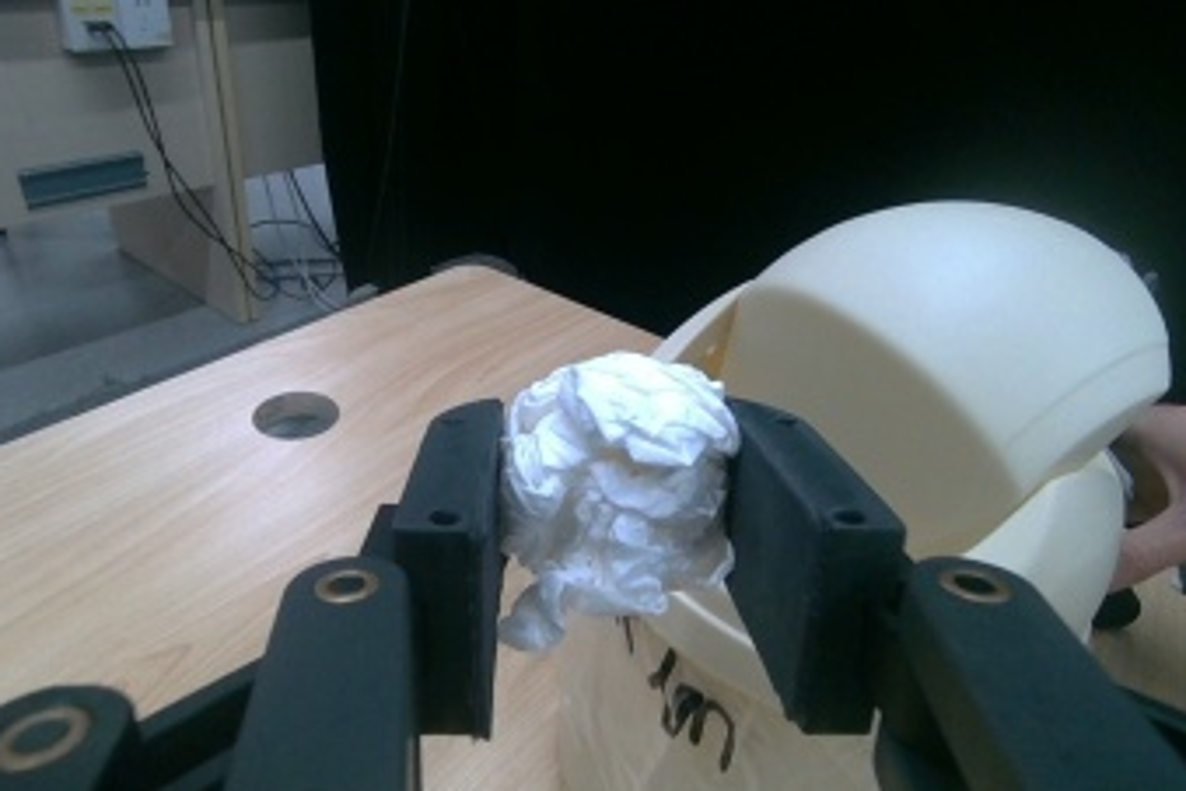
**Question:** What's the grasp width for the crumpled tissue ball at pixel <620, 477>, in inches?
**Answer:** The crumpled tissue ball at pixel <620, 477>: about 1.1 in.

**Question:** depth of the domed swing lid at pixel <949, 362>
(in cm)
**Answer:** The camera is 16.1 cm from the domed swing lid at pixel <949, 362>.

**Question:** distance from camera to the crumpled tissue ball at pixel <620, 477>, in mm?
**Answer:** Approximately 94 mm.

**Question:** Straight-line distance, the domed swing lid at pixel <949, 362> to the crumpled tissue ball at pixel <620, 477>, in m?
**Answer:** Roughly 0.105 m in a straight line.

